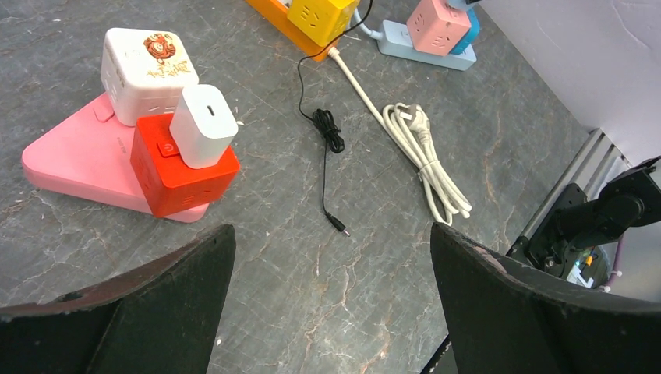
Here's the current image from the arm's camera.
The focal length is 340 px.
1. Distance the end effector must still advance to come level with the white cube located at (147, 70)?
153 mm.
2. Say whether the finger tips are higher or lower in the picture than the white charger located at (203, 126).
Lower.
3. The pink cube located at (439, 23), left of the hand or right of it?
Right.
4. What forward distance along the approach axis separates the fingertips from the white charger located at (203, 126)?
86 mm.
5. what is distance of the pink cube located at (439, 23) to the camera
450 mm.
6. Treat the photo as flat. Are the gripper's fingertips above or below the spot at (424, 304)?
Above.
